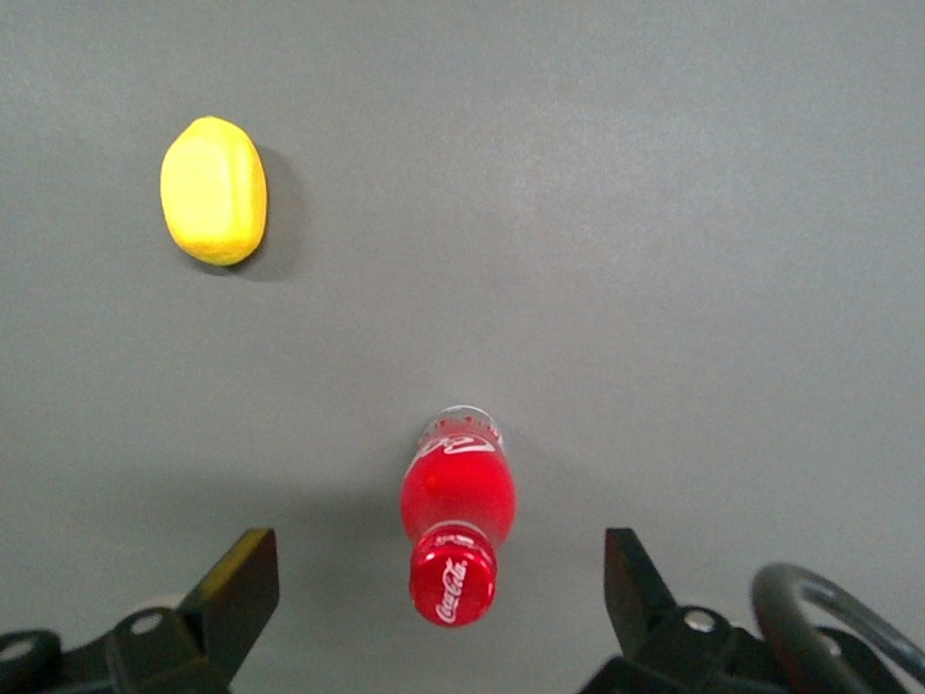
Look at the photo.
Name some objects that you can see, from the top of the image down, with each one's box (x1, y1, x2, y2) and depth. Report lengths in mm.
1. yellow lemon: [160, 117, 267, 266], 298 mm
2. red Coca-Cola bottle: [400, 406, 516, 627], 203 mm

